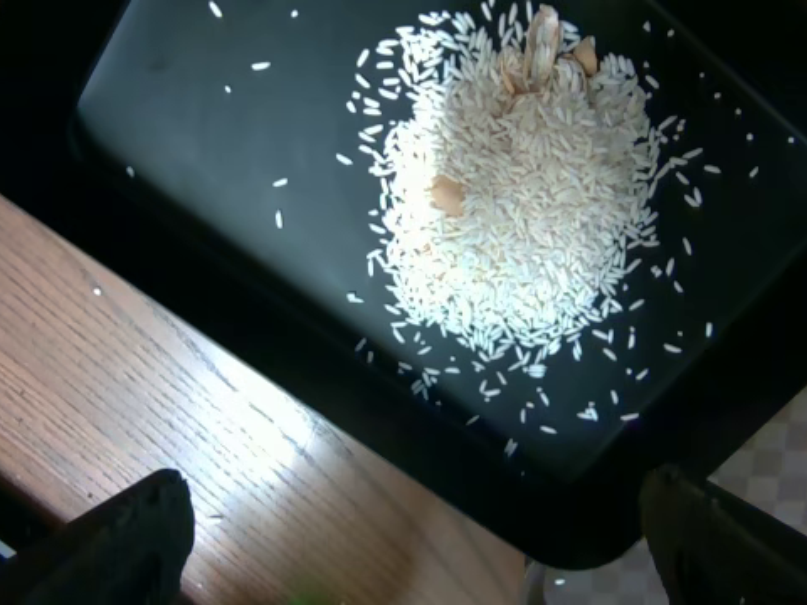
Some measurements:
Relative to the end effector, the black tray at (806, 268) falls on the right.
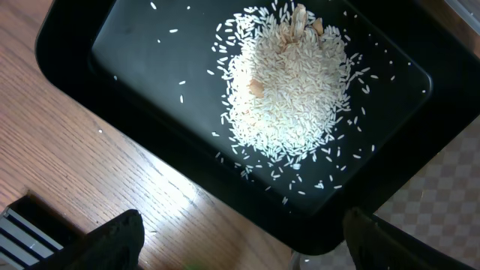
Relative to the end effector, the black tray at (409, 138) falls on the right.
